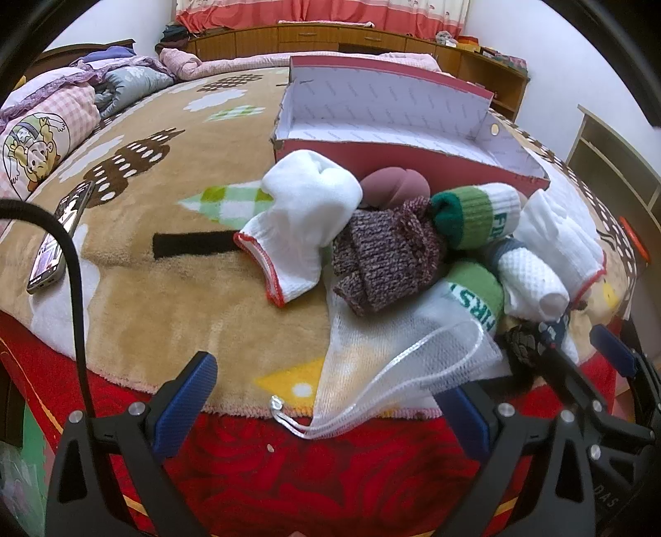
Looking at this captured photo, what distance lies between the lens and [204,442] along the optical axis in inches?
4.10

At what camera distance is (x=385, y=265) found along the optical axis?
12.4 cm

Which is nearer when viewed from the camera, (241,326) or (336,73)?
(241,326)

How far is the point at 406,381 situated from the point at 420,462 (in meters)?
0.059

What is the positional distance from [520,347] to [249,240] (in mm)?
187

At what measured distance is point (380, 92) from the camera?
24.6 cm

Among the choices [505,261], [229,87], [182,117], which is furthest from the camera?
[229,87]

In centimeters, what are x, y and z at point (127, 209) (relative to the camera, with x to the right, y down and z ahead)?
(-18.3, -6.9, 18.2)

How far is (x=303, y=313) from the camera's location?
0.483 feet

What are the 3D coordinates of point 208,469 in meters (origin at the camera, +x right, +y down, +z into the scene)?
(-0.058, 0.097, 0.096)

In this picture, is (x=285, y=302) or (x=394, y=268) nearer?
(x=394, y=268)

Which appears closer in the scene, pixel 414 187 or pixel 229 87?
pixel 414 187

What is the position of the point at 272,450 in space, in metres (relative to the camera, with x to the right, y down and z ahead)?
(-0.024, 0.085, 0.106)

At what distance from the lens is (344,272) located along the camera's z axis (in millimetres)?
133

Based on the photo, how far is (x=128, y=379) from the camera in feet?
0.378

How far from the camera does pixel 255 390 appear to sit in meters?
0.121

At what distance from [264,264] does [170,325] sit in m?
0.073

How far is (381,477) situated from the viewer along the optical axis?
0.097 metres

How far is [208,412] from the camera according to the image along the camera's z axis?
113mm

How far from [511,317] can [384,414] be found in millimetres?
98

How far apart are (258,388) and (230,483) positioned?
57 mm

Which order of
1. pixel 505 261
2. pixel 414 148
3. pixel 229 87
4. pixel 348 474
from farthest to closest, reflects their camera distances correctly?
pixel 229 87 → pixel 414 148 → pixel 505 261 → pixel 348 474

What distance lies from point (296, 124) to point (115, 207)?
23.0 cm
